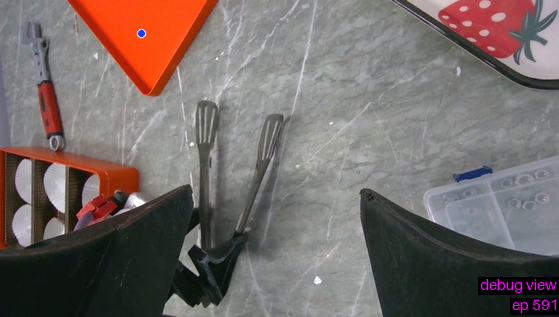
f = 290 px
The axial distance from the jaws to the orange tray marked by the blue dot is 34.3 centimetres.
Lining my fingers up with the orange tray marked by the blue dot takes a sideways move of 21.6 centimetres to the left.
